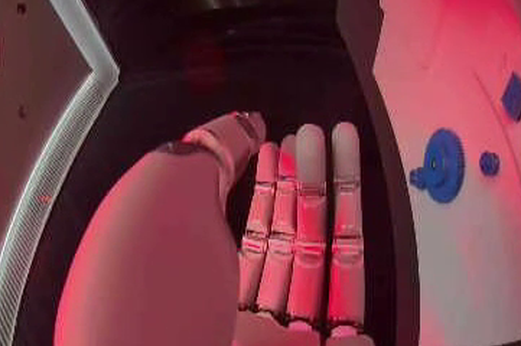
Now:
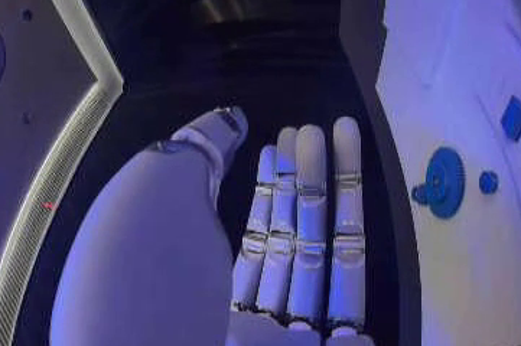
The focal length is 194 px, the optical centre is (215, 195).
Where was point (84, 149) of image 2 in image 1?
[81, 140]
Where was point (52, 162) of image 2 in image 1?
[49, 154]
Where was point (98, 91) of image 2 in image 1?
[94, 82]
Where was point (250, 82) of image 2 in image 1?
[247, 69]
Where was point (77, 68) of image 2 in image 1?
[72, 59]
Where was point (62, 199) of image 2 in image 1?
[60, 192]
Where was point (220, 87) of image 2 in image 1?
[216, 74]
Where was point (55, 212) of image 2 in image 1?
[53, 205]
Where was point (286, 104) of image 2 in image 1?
[283, 91]
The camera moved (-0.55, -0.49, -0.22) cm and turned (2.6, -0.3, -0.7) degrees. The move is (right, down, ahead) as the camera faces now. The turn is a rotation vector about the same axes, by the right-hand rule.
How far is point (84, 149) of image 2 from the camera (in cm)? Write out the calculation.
Match in image 1: (81, 140)
Lens distortion: too large to triangulate
Depth ≈ 128.4 cm
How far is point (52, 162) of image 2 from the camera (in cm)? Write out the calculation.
Match in image 1: (49, 154)
Lens distortion: too large to triangulate
Depth ≈ 108.8 cm
